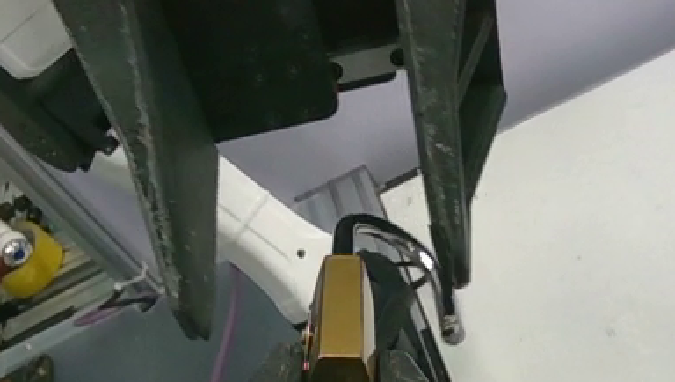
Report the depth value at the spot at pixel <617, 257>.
The depth is 66.1 centimeters.
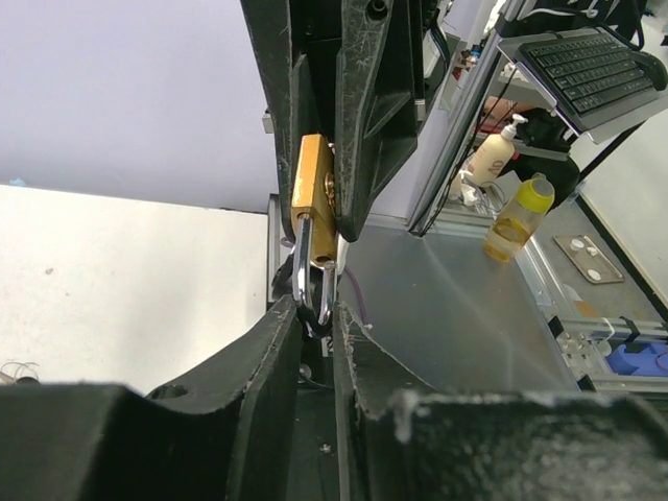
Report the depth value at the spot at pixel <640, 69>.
The depth is 75.9 centimeters.
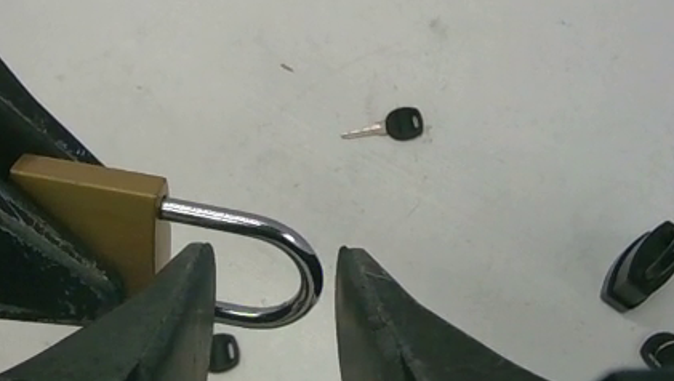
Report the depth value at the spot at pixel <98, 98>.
The depth is 56.4 centimeters.
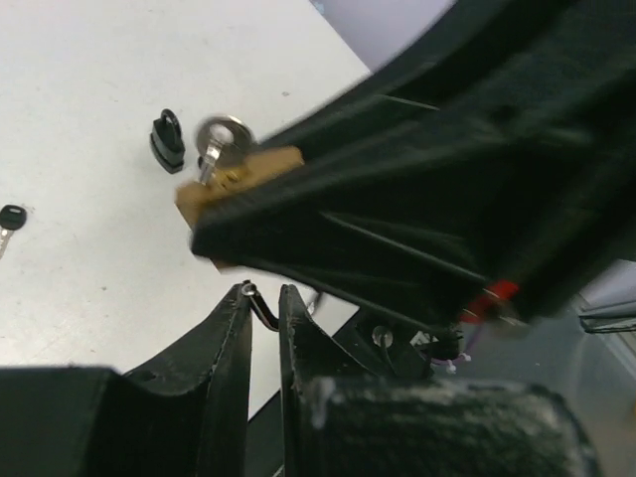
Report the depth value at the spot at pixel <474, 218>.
The depth is 11.5 centimeters.
